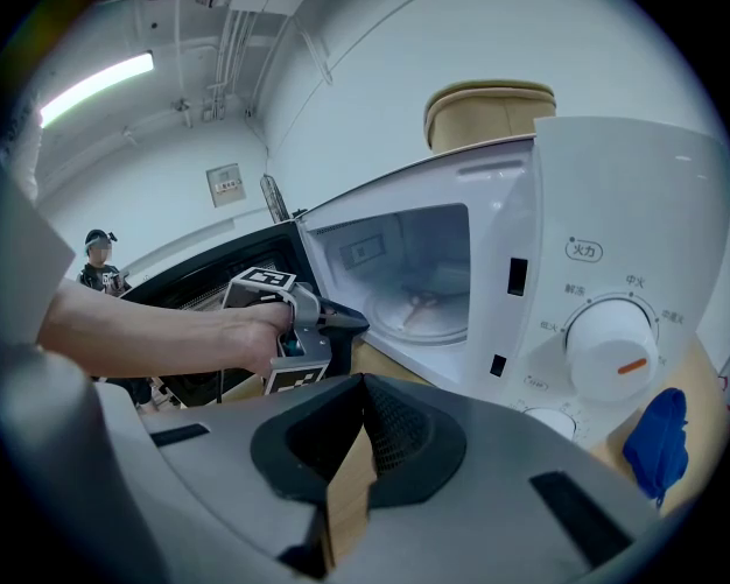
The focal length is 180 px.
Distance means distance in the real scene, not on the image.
> Let me check the distance from the spot at <439, 353> to the spot at <381, 126>. No need to be exact. Spell it out.
One hundred fourteen centimetres
> Give the pixel coordinates of the turntable plate. It may not be in the frame, in which case answer 'N/A'.
<419, 311>
> Give the depth of the spot at <292, 197> relative to the camera. No need to be exact. Spell it out.
One hundred ninety-four centimetres
